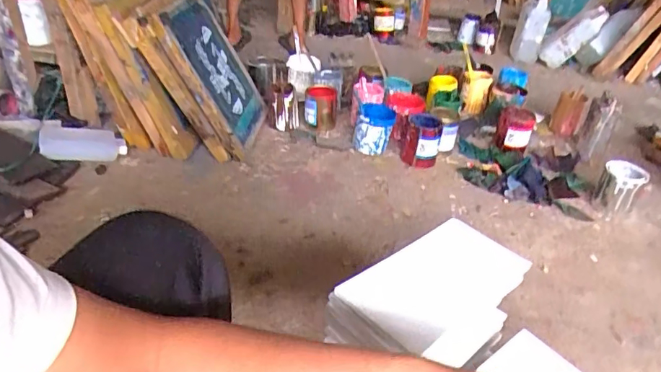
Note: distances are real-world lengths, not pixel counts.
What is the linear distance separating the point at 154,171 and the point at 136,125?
0.468 ft

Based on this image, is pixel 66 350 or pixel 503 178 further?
pixel 503 178

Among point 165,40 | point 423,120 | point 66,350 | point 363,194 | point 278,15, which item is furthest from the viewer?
point 278,15

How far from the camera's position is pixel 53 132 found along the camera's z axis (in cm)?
132.6

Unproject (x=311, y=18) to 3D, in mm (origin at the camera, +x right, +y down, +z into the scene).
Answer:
(-82, -717, 2102)

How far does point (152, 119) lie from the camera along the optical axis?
1311 mm

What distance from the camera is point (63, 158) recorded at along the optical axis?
1.295 m

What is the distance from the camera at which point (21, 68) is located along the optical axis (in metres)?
1.348

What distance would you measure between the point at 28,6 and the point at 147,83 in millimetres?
409

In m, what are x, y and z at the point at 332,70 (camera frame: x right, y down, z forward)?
(0.006, -0.396, 1.683)

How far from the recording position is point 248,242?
3.720ft

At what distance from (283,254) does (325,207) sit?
228 millimetres

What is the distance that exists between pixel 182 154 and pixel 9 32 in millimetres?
560

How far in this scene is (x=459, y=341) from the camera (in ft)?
2.462

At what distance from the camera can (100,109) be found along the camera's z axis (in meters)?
1.377

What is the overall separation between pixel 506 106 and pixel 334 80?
558 mm

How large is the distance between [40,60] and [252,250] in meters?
0.859

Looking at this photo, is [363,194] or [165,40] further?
[363,194]

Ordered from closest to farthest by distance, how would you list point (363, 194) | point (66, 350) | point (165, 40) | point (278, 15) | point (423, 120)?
point (66, 350) → point (165, 40) → point (363, 194) → point (423, 120) → point (278, 15)

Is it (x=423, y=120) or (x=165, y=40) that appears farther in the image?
(x=423, y=120)

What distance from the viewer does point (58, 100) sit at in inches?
56.22

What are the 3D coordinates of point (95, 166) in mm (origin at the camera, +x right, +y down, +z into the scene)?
(-623, -53, 1304)

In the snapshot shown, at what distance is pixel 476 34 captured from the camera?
2252 mm
